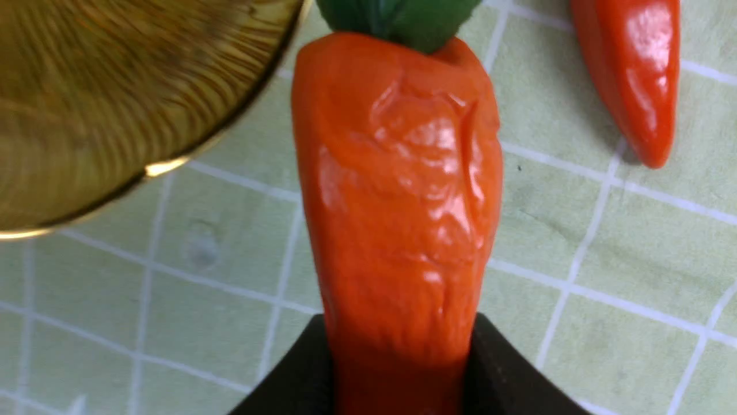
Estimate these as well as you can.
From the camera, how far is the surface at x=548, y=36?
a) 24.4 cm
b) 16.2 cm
b
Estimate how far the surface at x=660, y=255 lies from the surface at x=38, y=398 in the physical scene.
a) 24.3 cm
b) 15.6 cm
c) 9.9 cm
a
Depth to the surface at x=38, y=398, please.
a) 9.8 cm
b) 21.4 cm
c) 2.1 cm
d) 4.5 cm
b
